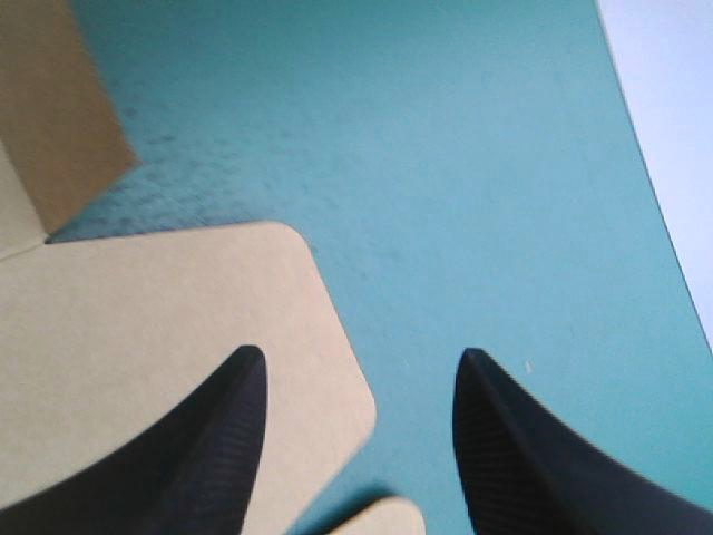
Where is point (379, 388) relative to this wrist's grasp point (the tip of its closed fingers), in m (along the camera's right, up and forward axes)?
(0.012, -0.049, 0.184)

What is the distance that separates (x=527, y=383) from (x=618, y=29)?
0.264 m

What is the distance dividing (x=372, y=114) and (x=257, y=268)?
0.355 feet

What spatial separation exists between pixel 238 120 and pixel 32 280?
11.6cm

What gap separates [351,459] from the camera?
297mm

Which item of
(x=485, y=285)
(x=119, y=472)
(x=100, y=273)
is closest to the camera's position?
(x=119, y=472)

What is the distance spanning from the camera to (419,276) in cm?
32.0

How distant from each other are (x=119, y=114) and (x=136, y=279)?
2.94 inches

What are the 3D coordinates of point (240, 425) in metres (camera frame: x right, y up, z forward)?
(-0.020, -0.032, 0.096)

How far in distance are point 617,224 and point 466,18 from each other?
0.600ft

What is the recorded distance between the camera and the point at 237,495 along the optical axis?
0.098 metres

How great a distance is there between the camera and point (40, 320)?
0.232 meters

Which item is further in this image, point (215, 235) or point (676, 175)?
point (676, 175)

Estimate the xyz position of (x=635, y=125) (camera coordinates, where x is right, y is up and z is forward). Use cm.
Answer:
(20.7, 8.6, 41.0)

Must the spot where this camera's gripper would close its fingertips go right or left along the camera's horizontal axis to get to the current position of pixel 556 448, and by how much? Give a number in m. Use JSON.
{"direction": "right", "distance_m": 0.028}

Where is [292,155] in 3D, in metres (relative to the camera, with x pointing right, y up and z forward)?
(-0.033, 0.045, 0.287)

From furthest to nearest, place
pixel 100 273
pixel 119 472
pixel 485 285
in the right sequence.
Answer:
pixel 485 285
pixel 100 273
pixel 119 472

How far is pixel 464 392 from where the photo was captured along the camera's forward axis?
11.2 centimetres

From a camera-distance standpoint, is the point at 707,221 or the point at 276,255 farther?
the point at 707,221

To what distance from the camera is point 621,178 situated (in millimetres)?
402

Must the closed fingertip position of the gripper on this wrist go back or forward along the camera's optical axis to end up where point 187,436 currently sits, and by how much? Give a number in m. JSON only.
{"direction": "back", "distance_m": 0.042}

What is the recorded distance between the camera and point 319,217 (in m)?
0.293

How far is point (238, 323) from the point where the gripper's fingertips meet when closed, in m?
0.160

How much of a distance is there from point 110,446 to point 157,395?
0.028 meters

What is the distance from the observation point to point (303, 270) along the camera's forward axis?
287 millimetres

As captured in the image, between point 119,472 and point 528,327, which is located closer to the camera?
point 119,472

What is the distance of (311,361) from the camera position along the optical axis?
0.945ft
